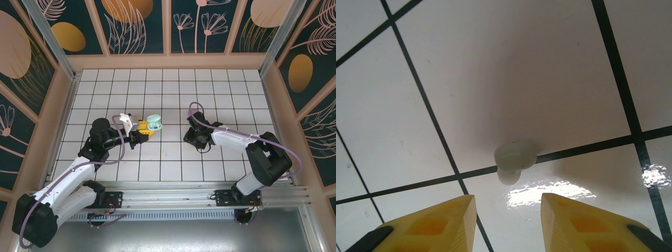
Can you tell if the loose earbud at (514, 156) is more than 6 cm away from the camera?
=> Yes.
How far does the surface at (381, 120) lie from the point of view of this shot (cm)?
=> 14.4
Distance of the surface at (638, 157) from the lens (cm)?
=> 8.9
